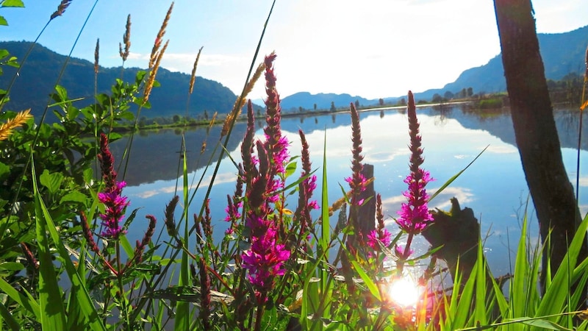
Between the dry grass plume @ (242,100) and the weathered wood @ (367,203), the greater distance from the camera belongs to the weathered wood.
The driftwood @ (455,238) measures 0.2 meters across.
The camera depth at the driftwood @ (455,238) is 1.8 meters.
